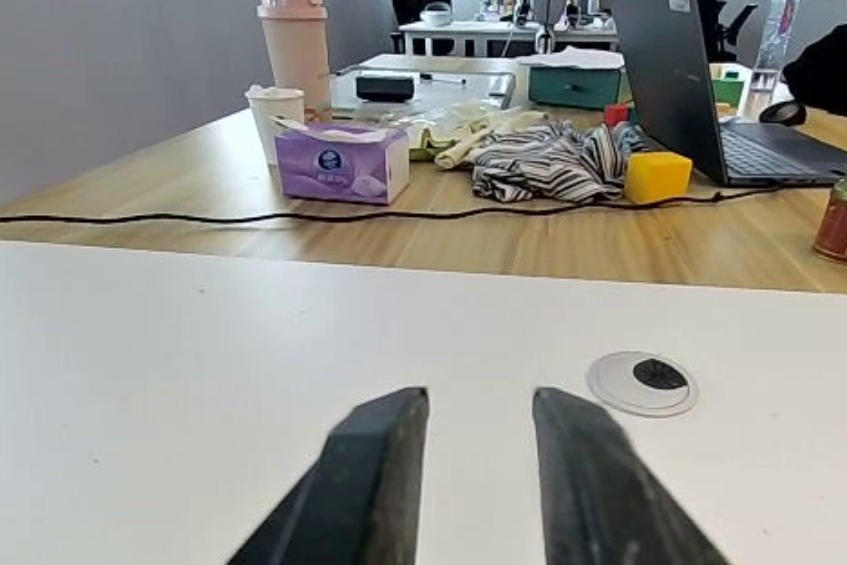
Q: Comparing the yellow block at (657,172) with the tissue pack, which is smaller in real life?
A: the yellow block
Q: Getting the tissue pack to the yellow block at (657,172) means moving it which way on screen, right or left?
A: right
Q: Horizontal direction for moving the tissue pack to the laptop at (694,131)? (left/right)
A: right
